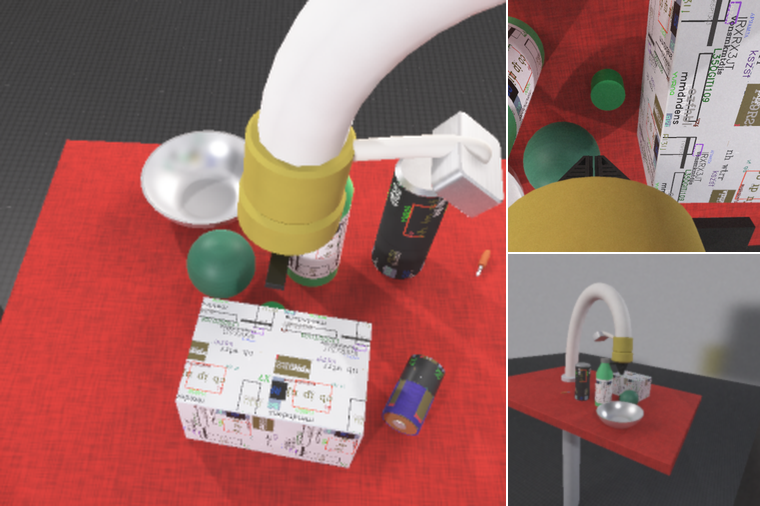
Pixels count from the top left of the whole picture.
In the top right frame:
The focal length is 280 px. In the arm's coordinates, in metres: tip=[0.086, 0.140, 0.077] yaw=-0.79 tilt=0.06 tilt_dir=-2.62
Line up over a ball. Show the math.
Ball: pixel (556, 151)
Where the gripper would land: (594, 90)
Error right in the picture: about -0.028 m
Error up in the picture: about -0.035 m
Picture right, in the arm's axes = (cos(yaw), sin(yaw)) = (cos(-0.79), sin(-0.79)) = (0.704, -0.710)
Picture up, in the arm's axes = (-sin(yaw), cos(yaw)) = (0.710, 0.704)
Move = error right * picture right + error up * picture up = -0.028 * (0.704, -0.710) + (-0.035) * (0.710, 0.704) = (-0.045, -0.005) m
Target = tip + move = (0.086, 0.140) + (-0.045, -0.005) = (0.041, 0.135) m
Distance to move = sqrt((-0.045)^2 + (-0.005)^2) = 0.045 m
Lined up before moving (within 0.02 m)? 0.045 >= 0.02, so no
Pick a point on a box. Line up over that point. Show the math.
Box: pixel (727, 97)
Where the gripper would land: (594, 90)
Error right in the picture: about 0.073 m
Error up in the picture: about 0.029 m, ignoring height (the point only appears below the landing spot because of the viewpoint)
Picture right, in the arm's axes = (cos(yaw), sin(yaw)) = (cos(-0.79), sin(-0.79)) = (0.704, -0.710)
Picture up, in the arm's axes = (-sin(yaw), cos(yaw)) = (0.710, 0.704)
Move = error right * picture right + error up * picture up = 0.073 * (0.704, -0.710) + 0.029 * (0.710, 0.704) = (0.072, -0.031) m
Target = tip + move = (0.086, 0.140) + (0.072, -0.031) = (0.158, 0.109) m
Distance to move = sqrt(0.072^2 + (-0.031)^2) = 0.078 m
Lined up before moving (within 0.02 m)? 0.078 >= 0.02, so no
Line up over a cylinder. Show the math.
Cylinder: pixel (607, 89)
Where the gripper would land: (594, 90)
Error right in the picture: about 0.011 m
Error up in the picture: about 0.001 m
Picture right, in the arm's axes = (cos(yaw), sin(yaw)) = (cos(-0.79), sin(-0.79)) = (0.704, -0.710)
Picture up, in the arm's axes = (-sin(yaw), cos(yaw)) = (0.710, 0.704)
Move = error right * picture right + error up * picture up = 0.011 * (0.704, -0.710) + 0.001 * (0.710, 0.704) = (0.008, -0.007) m
Target = tip + move = (0.086, 0.140) + (0.008, -0.007) = (0.094, 0.133) m
Distance to move = sqrt(0.008^2 + (-0.007)^2) = 0.011 m
Lined up before moving (within 0.02 m)? 0.011 < 0.02, so yes
